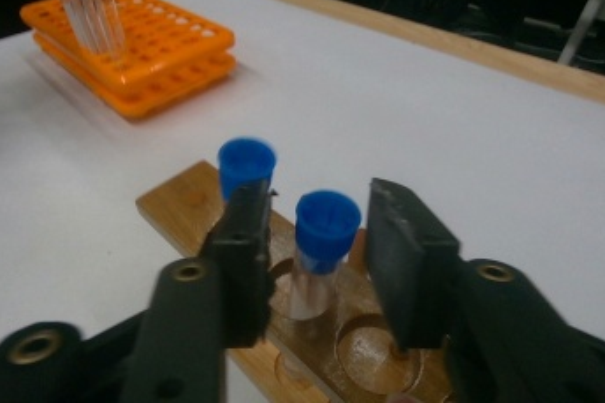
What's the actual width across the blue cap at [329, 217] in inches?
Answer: 0.5 inches
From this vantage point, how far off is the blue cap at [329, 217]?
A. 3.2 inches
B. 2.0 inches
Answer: A.
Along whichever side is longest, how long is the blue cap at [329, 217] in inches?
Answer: 0.7 inches
